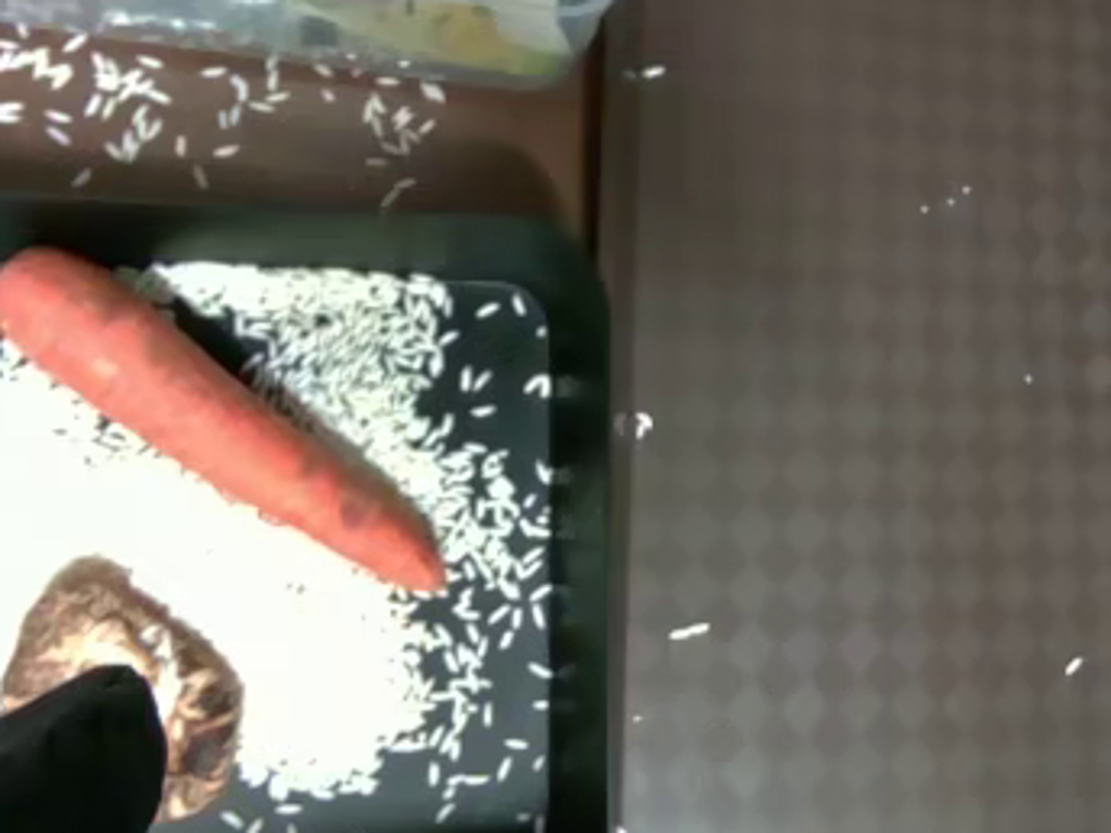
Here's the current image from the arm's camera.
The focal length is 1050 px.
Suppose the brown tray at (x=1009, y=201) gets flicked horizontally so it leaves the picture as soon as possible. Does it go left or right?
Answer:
right
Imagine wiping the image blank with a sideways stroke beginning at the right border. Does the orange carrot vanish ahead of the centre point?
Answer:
no
